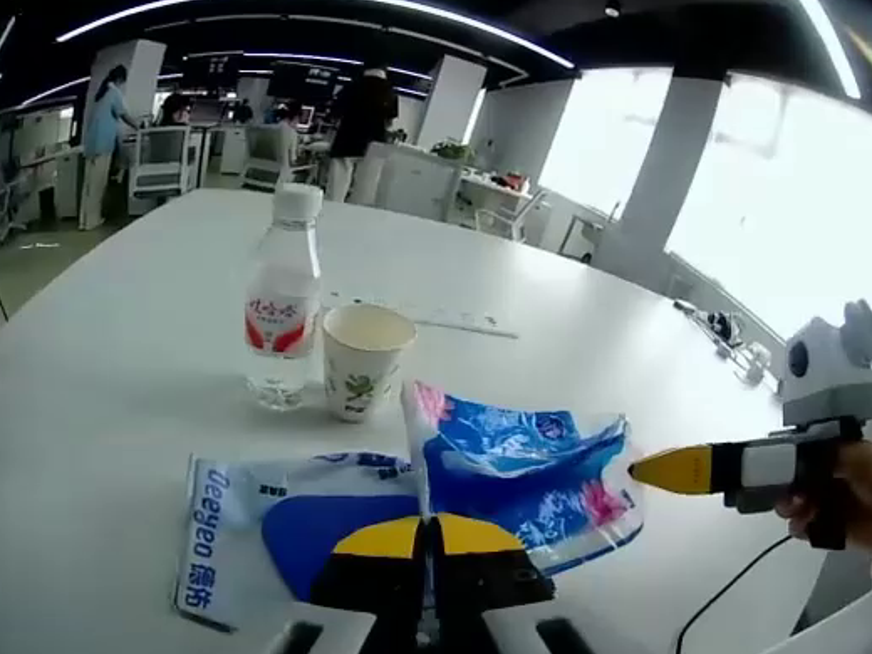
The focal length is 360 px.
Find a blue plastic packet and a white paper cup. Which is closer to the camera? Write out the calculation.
Blue plastic packet: pixel (535, 473), depth ≈ 15.8 cm
White paper cup: pixel (359, 371), depth ≈ 25.2 cm
Comparison: 15.8 < 25.2
Closer to the camera: blue plastic packet
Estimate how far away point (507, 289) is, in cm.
66.1
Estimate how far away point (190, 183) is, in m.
2.185
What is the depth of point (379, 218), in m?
0.838
